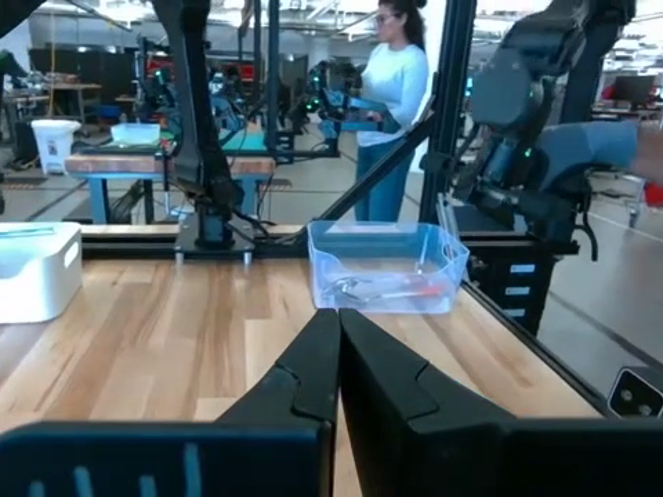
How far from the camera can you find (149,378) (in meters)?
0.409

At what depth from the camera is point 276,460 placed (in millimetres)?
34

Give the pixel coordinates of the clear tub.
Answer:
[387,267]

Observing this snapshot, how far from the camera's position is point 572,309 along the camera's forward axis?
2.660 meters

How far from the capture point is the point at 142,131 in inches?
80.02

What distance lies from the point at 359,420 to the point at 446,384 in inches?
0.83

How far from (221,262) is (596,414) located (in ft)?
1.669

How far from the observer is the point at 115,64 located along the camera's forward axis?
4.386 metres

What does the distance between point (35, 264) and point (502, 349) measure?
0.519m

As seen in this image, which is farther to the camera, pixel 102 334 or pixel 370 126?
pixel 370 126

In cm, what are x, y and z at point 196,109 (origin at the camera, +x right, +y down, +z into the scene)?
(-19.1, -19.7, 62.3)

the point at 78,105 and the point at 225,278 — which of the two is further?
the point at 78,105

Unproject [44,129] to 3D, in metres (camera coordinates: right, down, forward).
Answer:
(-3.041, -1.271, 4.516)

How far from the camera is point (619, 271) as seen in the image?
129.37 inches

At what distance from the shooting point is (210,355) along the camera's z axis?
1.491 feet

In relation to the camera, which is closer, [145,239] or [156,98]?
[145,239]

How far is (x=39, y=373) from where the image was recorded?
40.2cm

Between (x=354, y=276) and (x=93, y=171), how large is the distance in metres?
1.444
